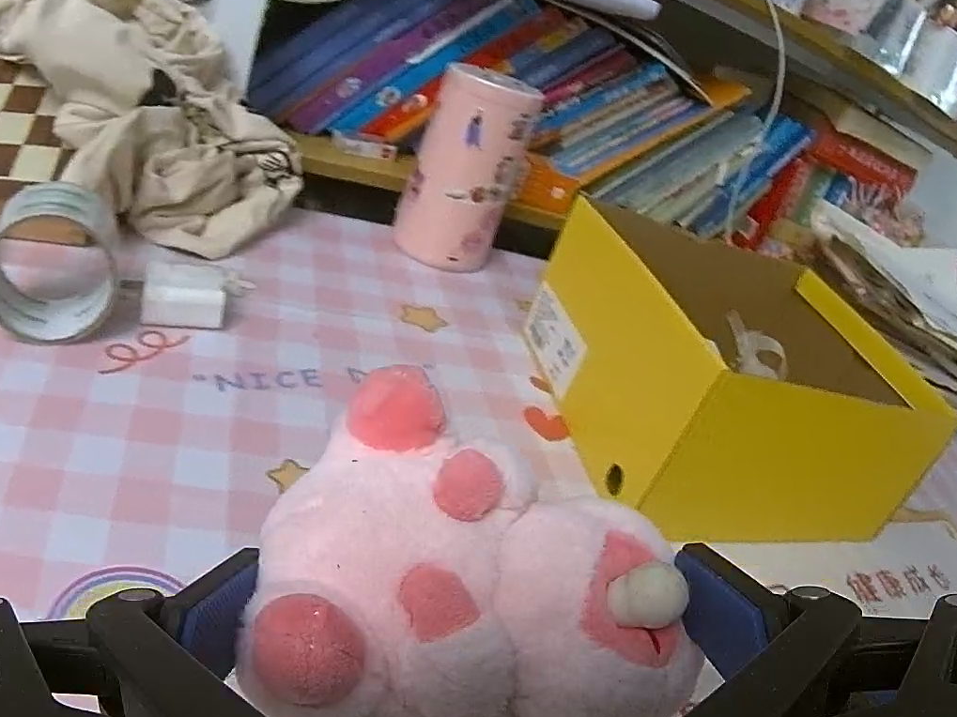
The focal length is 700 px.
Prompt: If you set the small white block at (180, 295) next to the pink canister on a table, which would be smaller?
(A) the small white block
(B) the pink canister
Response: A

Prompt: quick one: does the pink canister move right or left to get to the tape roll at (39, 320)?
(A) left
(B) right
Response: A

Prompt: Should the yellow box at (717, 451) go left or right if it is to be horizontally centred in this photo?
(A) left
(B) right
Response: A

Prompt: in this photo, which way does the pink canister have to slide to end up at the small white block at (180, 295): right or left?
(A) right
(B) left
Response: B

